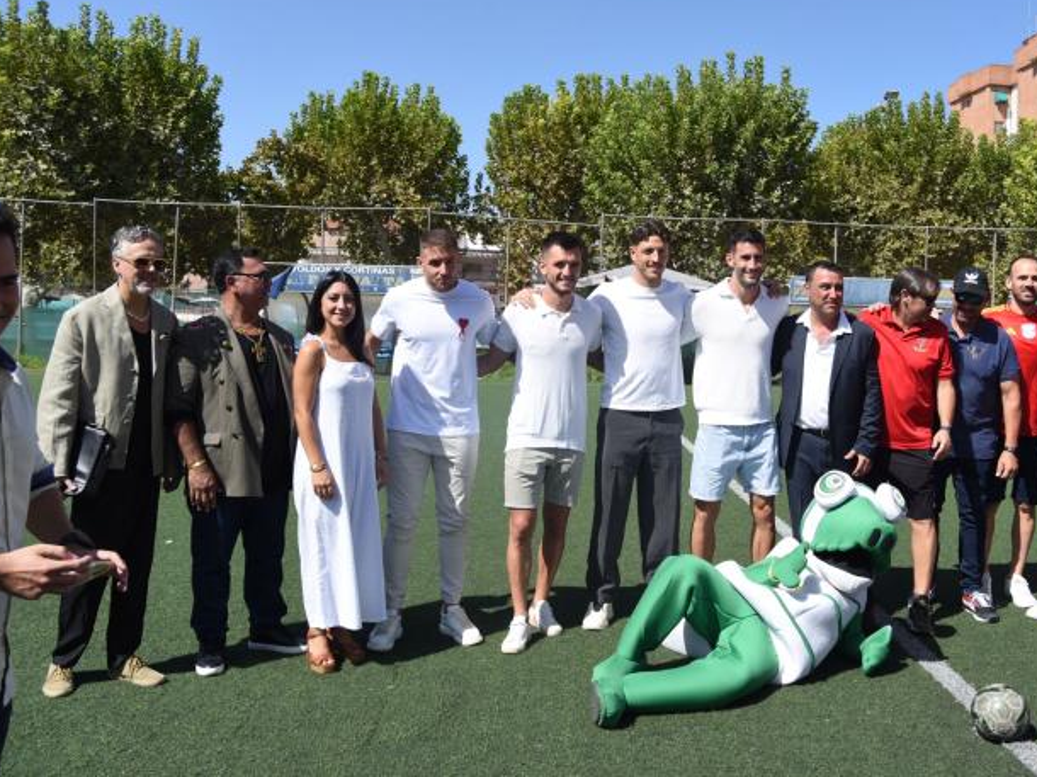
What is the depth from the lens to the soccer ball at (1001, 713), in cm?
375.4
